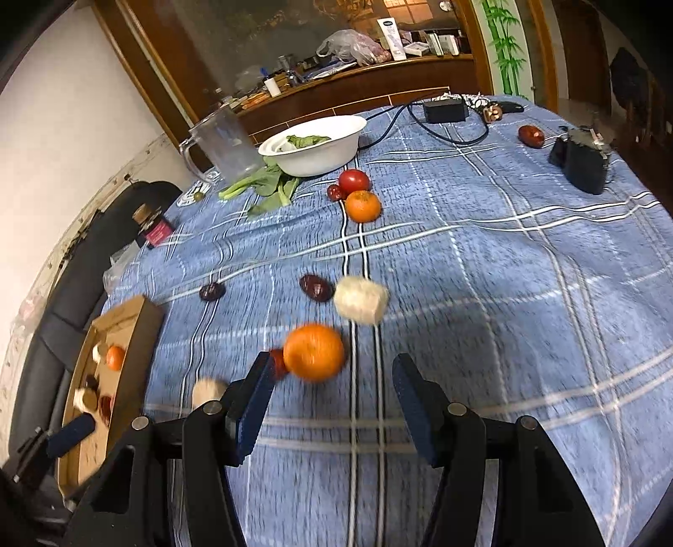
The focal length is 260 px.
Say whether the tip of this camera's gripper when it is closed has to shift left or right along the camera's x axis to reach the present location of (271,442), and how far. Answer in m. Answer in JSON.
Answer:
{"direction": "left", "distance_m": 0.040}

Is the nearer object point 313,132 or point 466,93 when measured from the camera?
point 313,132

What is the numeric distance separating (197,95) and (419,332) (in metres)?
1.419

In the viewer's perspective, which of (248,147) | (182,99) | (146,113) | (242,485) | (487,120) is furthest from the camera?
(146,113)

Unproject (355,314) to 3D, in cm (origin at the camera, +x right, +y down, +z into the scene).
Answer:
(1.4, 1.5, 16.1)

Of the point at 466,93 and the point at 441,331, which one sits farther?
the point at 466,93

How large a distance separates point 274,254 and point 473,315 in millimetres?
188

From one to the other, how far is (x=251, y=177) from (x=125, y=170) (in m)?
1.332

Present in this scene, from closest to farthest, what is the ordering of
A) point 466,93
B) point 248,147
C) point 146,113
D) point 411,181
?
point 411,181, point 248,147, point 466,93, point 146,113

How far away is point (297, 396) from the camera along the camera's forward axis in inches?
6.16

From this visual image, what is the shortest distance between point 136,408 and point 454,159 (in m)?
0.446

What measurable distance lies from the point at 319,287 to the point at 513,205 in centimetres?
18.5

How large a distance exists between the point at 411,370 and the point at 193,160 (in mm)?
1601

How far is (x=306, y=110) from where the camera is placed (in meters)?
0.753

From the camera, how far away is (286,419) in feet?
0.488

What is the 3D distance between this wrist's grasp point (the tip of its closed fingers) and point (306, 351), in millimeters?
22

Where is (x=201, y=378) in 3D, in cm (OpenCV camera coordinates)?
(-11.2, 7.6, 19.2)

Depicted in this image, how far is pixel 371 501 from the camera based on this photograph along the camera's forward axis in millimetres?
102

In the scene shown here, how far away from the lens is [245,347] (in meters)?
0.195

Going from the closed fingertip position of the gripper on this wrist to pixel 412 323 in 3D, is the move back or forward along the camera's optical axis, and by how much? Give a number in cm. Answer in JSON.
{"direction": "forward", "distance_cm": 3.0}

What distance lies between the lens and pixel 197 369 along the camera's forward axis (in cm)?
19.9

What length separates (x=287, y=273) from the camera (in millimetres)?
227

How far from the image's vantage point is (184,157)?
13.84 inches

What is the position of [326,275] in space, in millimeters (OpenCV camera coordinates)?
(-5, -12, 208)

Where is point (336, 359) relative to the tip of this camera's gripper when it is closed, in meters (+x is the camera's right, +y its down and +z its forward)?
(0.001, 0.004, 0.017)

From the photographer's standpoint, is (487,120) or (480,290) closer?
(480,290)

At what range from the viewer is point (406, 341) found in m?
0.154
